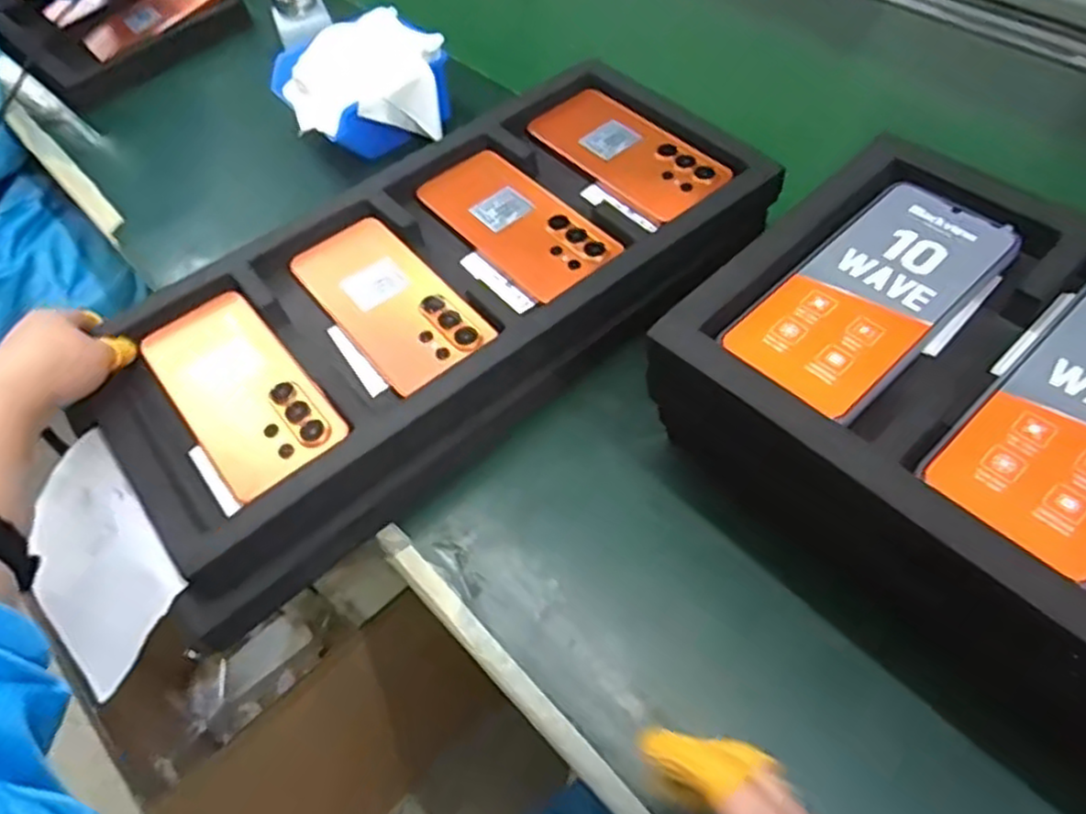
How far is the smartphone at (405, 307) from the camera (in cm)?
50.6
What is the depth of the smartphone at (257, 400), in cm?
46.8
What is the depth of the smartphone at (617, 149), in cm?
58.1
